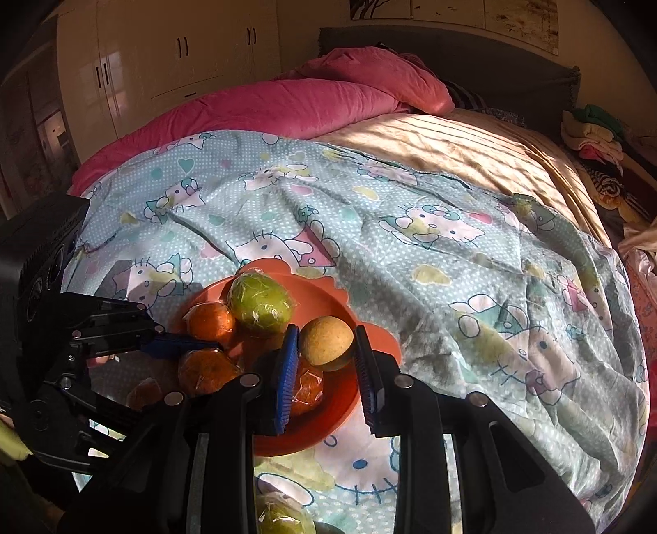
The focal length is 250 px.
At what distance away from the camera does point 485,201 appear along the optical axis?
1.031ft

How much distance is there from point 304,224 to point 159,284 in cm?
16.9

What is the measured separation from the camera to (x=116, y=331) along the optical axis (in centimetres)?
11.7

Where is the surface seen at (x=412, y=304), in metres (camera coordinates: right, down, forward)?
(0.063, 0.024, 0.173)

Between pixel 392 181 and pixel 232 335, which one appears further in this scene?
pixel 392 181

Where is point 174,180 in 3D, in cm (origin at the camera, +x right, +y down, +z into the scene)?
(-24.2, -14.5, 33.3)

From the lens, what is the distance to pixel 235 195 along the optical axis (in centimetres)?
32.3

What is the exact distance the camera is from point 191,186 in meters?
0.340

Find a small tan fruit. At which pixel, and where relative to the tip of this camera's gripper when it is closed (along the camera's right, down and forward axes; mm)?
(327, 343), offset (0, -5, -24)

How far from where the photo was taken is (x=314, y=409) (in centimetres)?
14.0

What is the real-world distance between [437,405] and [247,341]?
15.0 cm

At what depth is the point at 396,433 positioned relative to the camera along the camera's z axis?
0.219 ft

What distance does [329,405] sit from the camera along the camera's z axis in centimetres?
13.9

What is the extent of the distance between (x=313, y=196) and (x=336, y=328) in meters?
0.228

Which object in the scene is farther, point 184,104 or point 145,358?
point 184,104

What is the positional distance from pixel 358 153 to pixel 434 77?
2.162 feet

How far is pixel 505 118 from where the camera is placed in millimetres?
1007

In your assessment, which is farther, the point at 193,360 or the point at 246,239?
the point at 246,239
